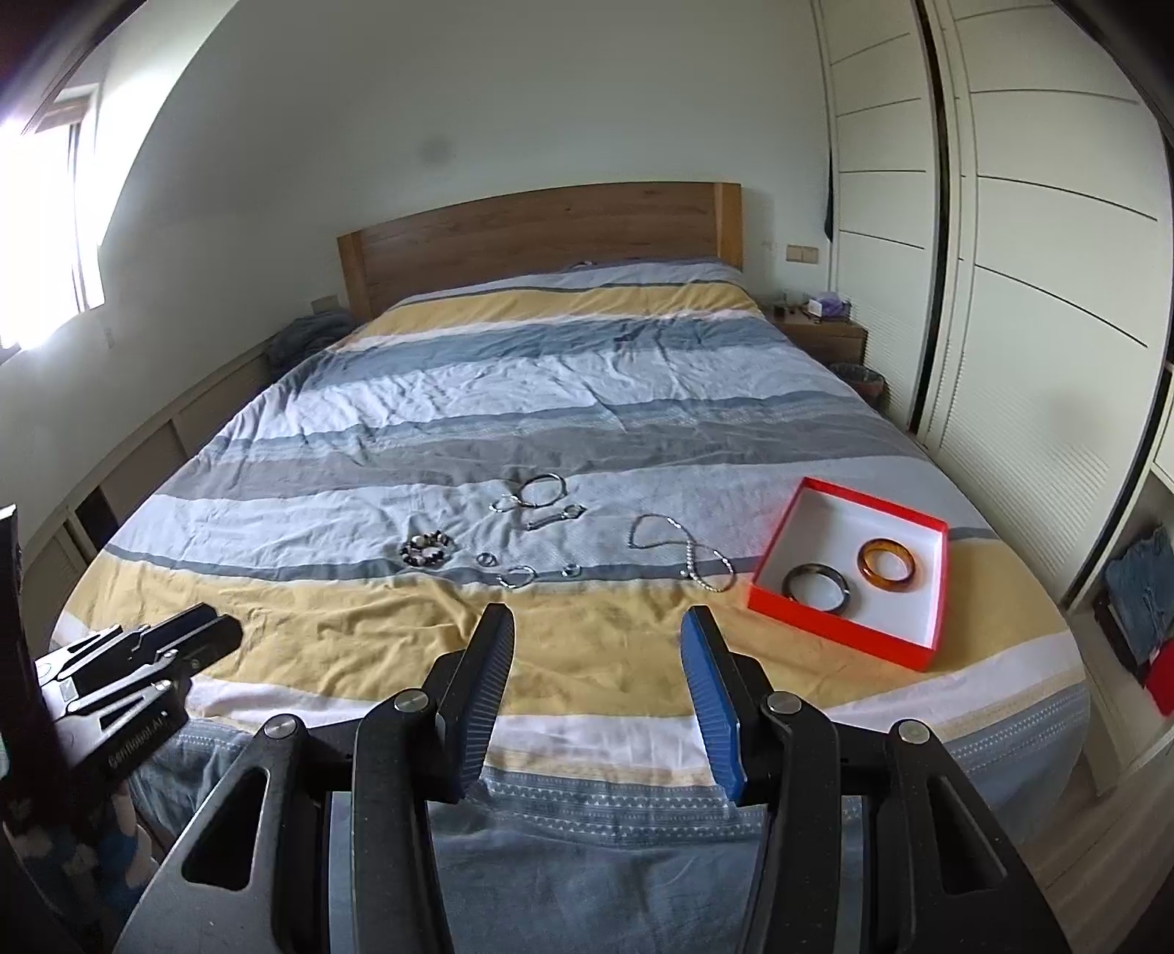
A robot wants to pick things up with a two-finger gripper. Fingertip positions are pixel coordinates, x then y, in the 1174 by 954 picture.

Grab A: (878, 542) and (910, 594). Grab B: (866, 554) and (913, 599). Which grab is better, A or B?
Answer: A

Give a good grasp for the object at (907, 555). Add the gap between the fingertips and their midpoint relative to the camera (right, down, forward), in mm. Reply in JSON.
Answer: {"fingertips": [[852, 553], [916, 583]], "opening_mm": 90, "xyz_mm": [334, 79, 446]}

